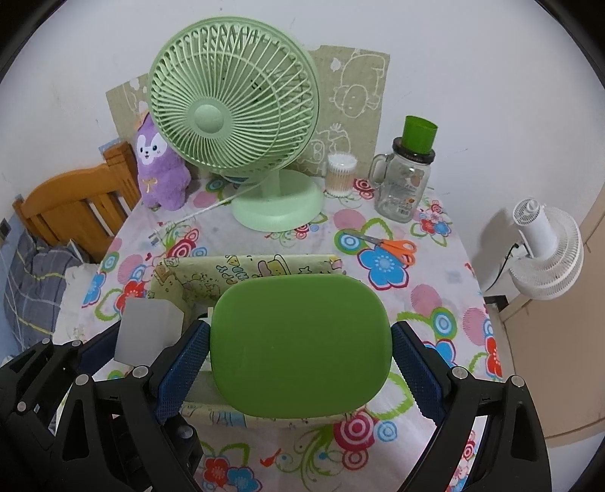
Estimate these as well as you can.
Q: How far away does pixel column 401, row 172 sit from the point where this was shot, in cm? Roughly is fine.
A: 33cm
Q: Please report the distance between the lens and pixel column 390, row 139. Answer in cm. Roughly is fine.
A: 41cm
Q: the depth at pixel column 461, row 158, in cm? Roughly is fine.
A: 42cm
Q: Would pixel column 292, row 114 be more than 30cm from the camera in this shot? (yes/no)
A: No
